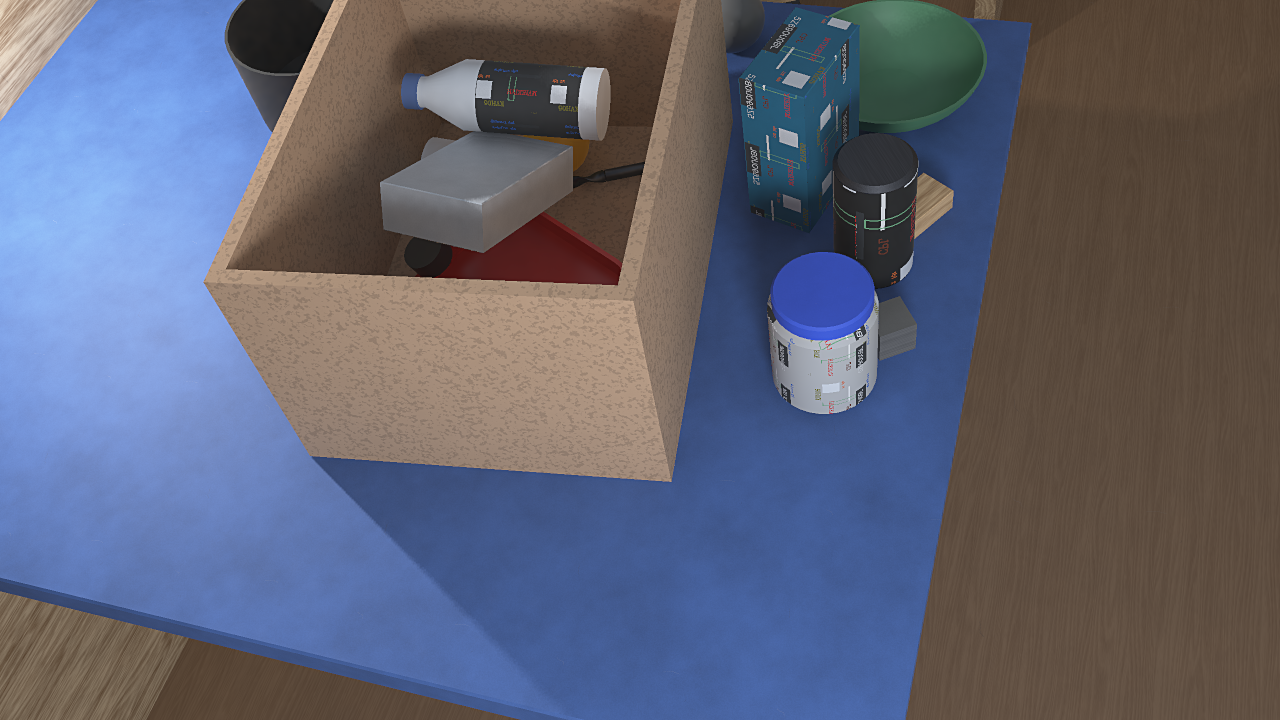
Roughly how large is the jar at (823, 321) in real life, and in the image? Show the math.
Physical size ≈ 12.6 cm
Opposite edges: (823, 252), (823, 413)
Size in pixels = 413 - 252 = 161 px
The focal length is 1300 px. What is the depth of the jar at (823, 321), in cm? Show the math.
Distance = focal length × physical size / size in pixels = 1300 × 12.6 / 161 = 101.7 cm
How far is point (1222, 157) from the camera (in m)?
2.151
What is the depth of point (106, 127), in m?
1.348
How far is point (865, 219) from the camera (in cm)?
101.7
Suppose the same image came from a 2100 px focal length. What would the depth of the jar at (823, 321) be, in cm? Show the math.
Distance = focal length × physical size / size in pixels = 2100 × 12.6 / 161 = 164.3 cm
